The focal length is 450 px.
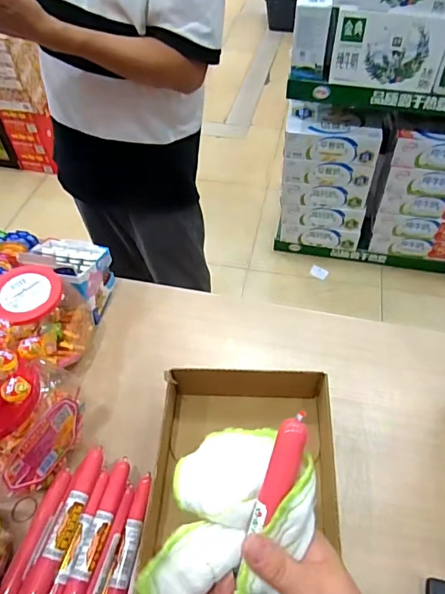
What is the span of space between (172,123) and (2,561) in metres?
0.837

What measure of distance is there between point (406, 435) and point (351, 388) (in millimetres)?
108

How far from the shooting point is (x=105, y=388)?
74.8 centimetres

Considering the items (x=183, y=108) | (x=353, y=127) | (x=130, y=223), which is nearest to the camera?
(x=183, y=108)

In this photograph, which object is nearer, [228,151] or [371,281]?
[371,281]

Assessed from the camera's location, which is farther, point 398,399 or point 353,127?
point 353,127

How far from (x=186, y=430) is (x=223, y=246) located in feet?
4.933

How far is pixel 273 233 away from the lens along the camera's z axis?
7.095 ft

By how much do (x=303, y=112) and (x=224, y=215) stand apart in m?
0.685

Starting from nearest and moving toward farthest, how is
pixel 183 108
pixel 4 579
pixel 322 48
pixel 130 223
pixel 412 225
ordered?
pixel 4 579
pixel 183 108
pixel 130 223
pixel 322 48
pixel 412 225

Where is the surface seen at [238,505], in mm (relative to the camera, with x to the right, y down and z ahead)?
(12, 154, 331)

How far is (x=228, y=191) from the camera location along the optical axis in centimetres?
237.6

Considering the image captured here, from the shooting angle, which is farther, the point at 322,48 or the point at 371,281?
the point at 371,281

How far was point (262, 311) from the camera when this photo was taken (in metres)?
0.833

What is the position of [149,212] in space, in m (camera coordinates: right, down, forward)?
(-0.180, -0.210, 1.123)

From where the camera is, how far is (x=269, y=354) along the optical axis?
0.779 m

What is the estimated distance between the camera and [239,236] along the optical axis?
7.060ft

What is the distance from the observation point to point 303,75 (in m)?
1.485

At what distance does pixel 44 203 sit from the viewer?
2347 millimetres

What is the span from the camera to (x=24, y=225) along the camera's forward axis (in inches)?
85.44

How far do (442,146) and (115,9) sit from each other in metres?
1.234

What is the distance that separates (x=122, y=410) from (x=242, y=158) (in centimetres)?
210.8

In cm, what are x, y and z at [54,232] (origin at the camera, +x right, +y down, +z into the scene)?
(-73.7, -28.7, 202.9)
